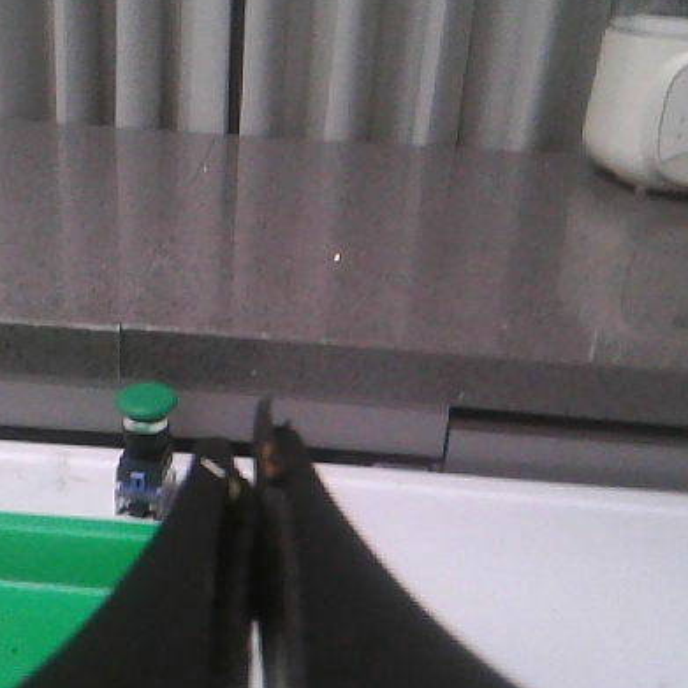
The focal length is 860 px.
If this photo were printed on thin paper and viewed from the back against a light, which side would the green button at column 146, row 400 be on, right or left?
right

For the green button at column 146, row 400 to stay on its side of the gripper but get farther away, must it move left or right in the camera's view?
left

